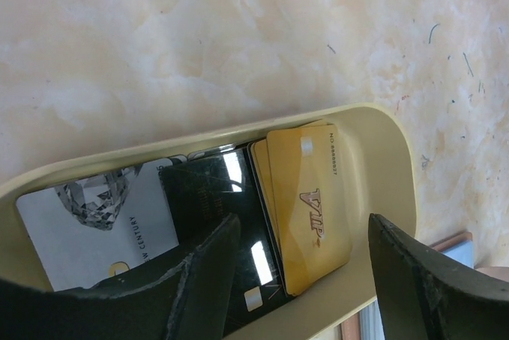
Q1. Sweeping left in the camera image, does the gripper travel away from or toward the black card located at x=209, y=185?
A1. toward

Q2. Put a dot at the midpoint of the black card located at x=209, y=185 and the yellow card located at x=304, y=155: is the black card located at x=209, y=185 to the dot's left or right?
A2. left

